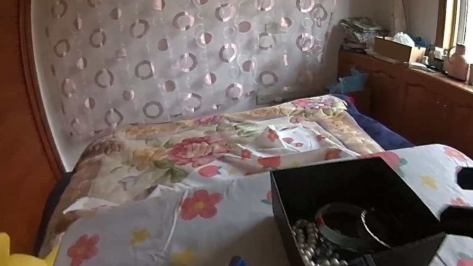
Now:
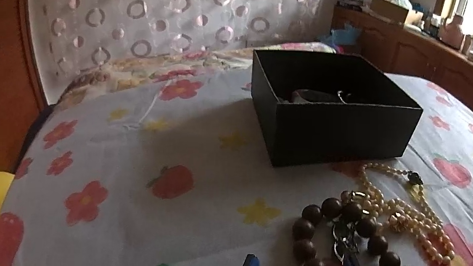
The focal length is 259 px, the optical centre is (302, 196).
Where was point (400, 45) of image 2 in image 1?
[409, 85]
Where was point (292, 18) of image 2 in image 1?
[299, 69]
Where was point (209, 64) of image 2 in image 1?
[222, 129]
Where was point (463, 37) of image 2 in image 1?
[468, 67]
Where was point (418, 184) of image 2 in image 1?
out of view
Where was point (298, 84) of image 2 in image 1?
[320, 199]
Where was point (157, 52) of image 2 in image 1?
[169, 113]
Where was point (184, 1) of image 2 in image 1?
[191, 60]
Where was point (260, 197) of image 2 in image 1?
out of view
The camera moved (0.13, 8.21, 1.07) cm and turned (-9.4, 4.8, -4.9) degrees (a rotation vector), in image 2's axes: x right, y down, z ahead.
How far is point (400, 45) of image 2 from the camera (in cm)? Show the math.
In image 1: (409, 85)
Lens distortion: too large to triangulate
Depth by eye ≈ 139.5 cm
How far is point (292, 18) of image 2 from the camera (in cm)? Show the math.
In image 1: (299, 69)
Lens distortion: too large to triangulate
Depth by eye ≈ 172.8 cm
